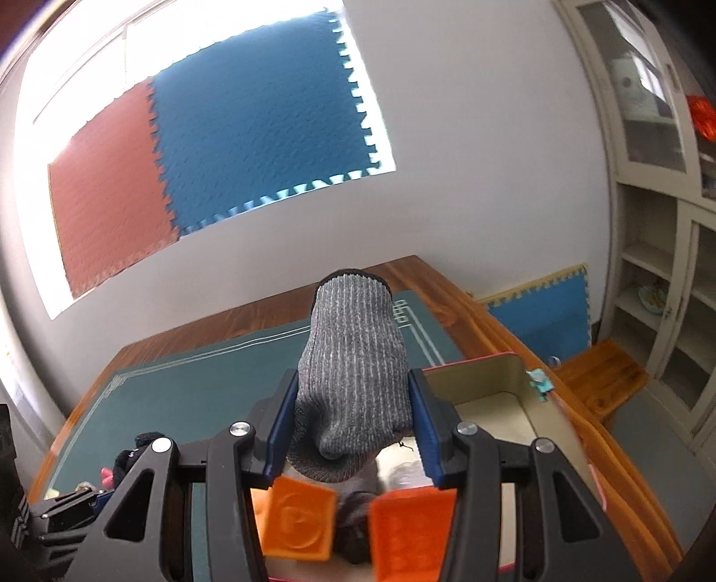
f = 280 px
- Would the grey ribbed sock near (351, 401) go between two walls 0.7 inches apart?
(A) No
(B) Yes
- A
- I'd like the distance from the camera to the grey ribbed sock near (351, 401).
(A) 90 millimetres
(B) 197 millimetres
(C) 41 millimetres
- A
